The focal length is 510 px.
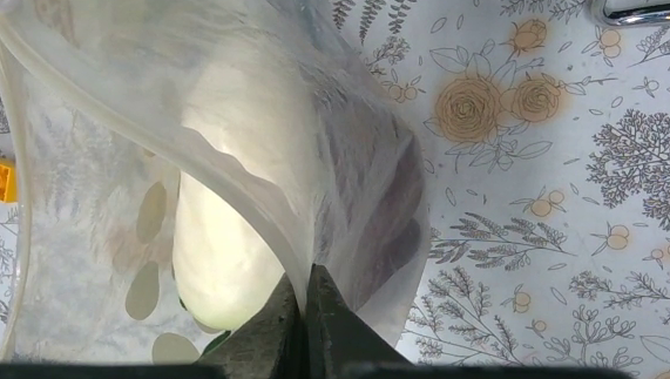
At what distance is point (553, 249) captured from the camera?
1.061ft

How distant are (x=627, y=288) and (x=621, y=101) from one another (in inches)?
4.42

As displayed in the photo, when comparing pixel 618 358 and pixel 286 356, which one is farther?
pixel 618 358

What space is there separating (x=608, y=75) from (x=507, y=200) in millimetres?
93

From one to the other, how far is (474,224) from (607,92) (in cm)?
11.0

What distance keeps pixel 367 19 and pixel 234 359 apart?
30.5cm

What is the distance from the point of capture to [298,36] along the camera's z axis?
337 millimetres

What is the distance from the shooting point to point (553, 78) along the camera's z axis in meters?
0.32

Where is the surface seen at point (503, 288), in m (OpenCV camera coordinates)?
(0.109, 0.064, 0.333)

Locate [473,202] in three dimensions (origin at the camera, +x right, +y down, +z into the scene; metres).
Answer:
(0.090, 0.009, 0.335)

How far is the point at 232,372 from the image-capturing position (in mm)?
73

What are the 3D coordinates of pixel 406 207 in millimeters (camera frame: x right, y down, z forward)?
(44, 11, 320)

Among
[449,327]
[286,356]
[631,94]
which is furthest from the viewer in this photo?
[449,327]

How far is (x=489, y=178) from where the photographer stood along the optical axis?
13.05 inches

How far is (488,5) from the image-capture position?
0.33 metres

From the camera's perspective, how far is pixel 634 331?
31.3cm

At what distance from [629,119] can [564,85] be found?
0.136 feet

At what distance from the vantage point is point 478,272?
33.6cm

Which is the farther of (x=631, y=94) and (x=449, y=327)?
(x=449, y=327)

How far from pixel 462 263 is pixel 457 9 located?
0.16m

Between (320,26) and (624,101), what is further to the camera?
(320,26)

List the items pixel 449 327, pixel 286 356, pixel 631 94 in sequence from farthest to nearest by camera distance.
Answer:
pixel 449 327 → pixel 631 94 → pixel 286 356

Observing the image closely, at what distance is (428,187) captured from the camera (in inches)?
13.48
